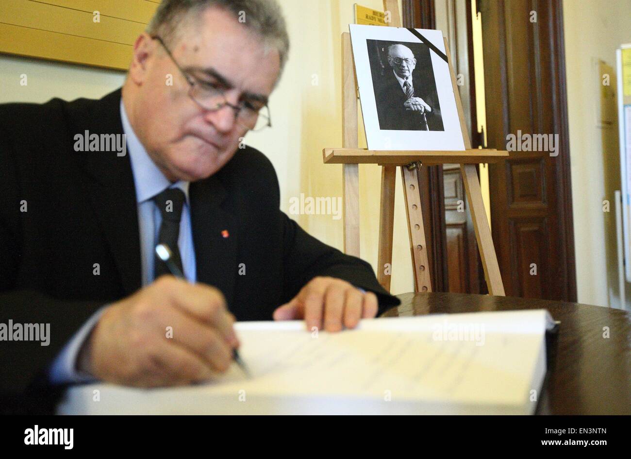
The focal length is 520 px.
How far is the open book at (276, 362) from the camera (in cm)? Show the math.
Edge pixels: (71, 387), (540, 384)
True size ≈ 31.6 cm
Apparent size = √((540 - 71)² + (387 - 384)²) = 469 px
Distance from the camera = focal length × true size / apparent size = 520 × 31.6 / 469 = 35.0 cm
